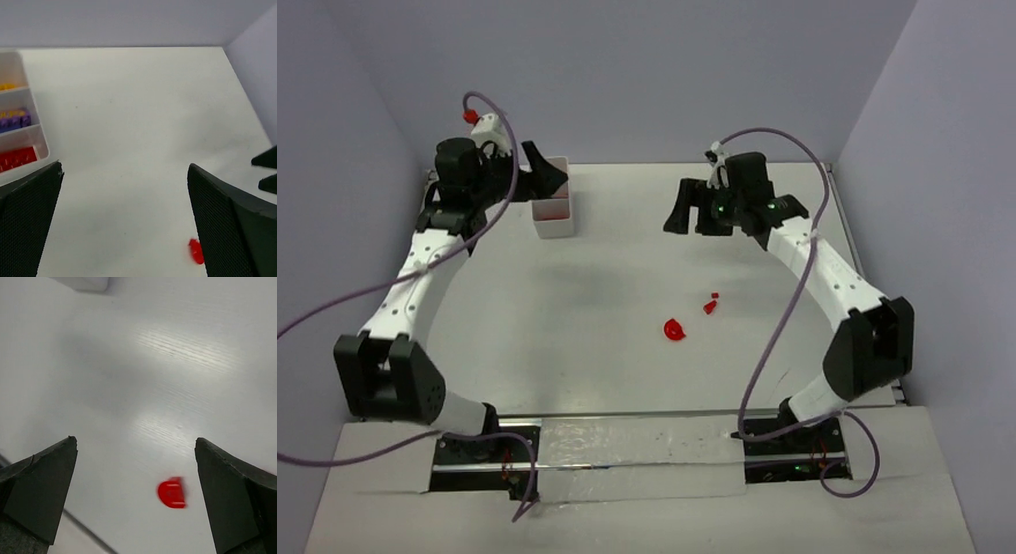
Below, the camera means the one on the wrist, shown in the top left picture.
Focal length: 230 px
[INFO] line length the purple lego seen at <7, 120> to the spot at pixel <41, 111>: 0.099 m
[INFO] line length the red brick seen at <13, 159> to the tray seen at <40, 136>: 0.066 m
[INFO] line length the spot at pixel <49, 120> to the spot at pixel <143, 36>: 0.334 m
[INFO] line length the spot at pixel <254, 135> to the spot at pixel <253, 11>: 0.378 m
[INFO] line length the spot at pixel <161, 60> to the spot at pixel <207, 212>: 0.599 m
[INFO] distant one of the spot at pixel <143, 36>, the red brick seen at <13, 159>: The spot at pixel <143, 36>
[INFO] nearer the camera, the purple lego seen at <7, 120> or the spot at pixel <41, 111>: The purple lego seen at <7, 120>
